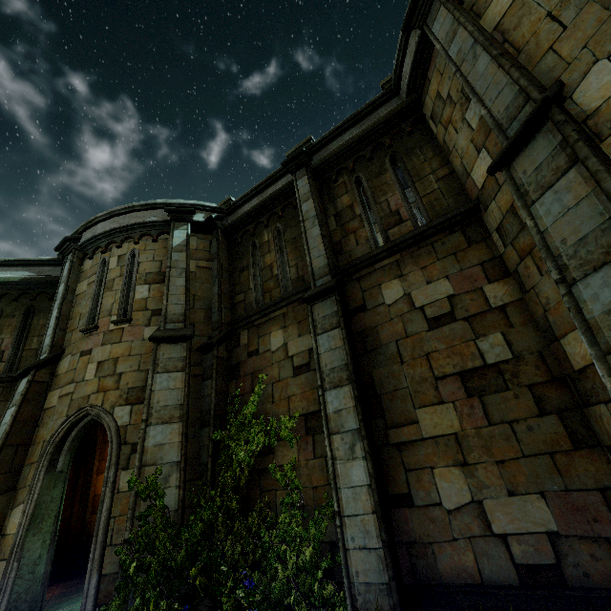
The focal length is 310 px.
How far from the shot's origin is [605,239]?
3.01 meters

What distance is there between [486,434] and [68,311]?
11118mm

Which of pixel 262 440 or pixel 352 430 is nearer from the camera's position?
pixel 352 430

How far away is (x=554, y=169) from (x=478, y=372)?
115 inches

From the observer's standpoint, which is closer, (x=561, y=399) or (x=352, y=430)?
(x=561, y=399)

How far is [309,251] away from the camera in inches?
297

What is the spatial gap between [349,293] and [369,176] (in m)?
3.24

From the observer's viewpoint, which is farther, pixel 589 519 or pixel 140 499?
pixel 140 499

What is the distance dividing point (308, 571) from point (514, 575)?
2.83 m

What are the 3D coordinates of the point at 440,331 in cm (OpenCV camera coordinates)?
(239, 46, 540)

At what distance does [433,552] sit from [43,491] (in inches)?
310

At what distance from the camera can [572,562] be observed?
3.50 metres

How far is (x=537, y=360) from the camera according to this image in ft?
14.6

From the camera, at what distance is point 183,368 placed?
7.32 metres

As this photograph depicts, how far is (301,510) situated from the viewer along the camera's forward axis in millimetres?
5363

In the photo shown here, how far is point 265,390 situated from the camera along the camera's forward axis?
717cm

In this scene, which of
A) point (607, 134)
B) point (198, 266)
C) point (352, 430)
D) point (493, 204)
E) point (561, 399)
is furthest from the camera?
point (198, 266)

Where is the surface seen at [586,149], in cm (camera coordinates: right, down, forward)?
(298, -165, 323)

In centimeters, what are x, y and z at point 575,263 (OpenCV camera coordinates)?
(290, -45, 329)

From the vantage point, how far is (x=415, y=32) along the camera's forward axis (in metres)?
6.71

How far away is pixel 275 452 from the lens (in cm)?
635

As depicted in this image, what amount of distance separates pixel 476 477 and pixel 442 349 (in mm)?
1917

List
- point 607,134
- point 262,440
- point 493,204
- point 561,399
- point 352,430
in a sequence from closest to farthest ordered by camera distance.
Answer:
point 607,134 < point 561,399 < point 352,430 < point 493,204 < point 262,440
